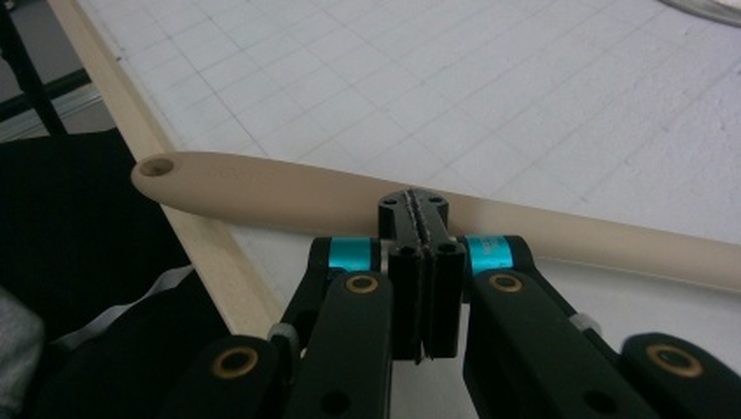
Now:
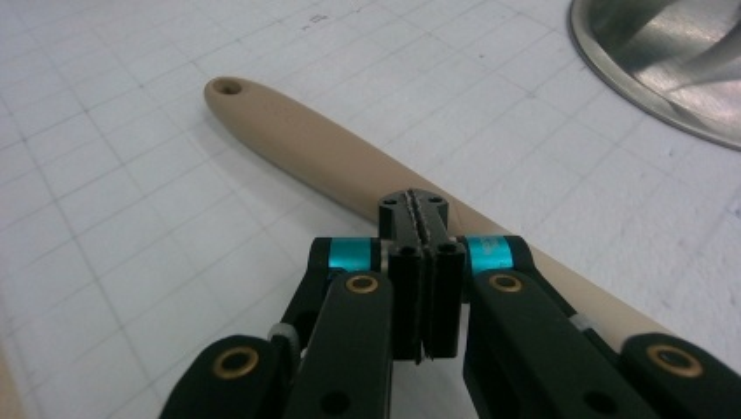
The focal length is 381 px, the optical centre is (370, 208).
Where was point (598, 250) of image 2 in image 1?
[613, 96]
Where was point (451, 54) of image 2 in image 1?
out of view
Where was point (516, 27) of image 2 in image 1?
out of view
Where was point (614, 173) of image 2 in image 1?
[632, 47]
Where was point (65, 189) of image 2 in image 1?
[204, 65]
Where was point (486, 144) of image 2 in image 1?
[525, 30]
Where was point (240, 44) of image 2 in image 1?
out of view
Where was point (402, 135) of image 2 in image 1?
[456, 26]
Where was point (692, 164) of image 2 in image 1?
[705, 39]
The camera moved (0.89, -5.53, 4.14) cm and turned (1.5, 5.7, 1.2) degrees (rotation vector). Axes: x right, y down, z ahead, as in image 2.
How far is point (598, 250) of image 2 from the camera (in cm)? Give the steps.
Same point in image 1: (613, 96)
Lens distortion: small
With the camera's turn undone = (613, 96) rotated by (-1.5, -5.7, -1.2) degrees = (559, 108)
Shift in y = 108 − 250 = -142 px
Pixels from centre = 108 − 208 = -100 px
Depth = (focal length × move down − pixels from centre × move ahead) ÷ shift = (381 × (-5.53) − (-100) × 4.14) ÷ (-142) = (-2106.93 − (-414)) ÷ (-142) = -1692.93 ÷ (-142) = 11.9 cm
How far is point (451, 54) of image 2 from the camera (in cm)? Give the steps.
Same point in image 1: out of view, so can't triangulate
Estimated depth ≈ 17.3 cm
